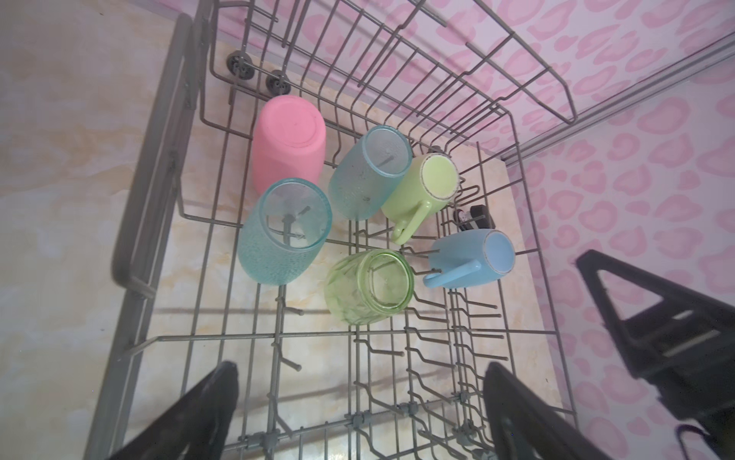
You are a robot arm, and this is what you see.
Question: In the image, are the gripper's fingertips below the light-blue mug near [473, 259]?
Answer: Yes

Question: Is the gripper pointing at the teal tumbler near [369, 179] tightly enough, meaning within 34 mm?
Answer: Yes

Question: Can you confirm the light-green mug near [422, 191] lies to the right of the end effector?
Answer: Yes

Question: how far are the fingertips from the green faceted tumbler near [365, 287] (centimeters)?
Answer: 15.5 cm

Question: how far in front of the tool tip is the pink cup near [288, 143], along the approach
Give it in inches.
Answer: 6.7 in

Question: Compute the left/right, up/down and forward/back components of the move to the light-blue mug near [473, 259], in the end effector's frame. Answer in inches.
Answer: Right by 6.3 in, down by 3.9 in and forward by 9.0 in

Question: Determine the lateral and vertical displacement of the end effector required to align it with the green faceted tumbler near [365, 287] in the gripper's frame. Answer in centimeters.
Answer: Right by 1.0 cm and down by 7.0 cm

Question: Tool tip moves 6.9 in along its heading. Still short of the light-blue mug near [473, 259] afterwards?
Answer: Yes

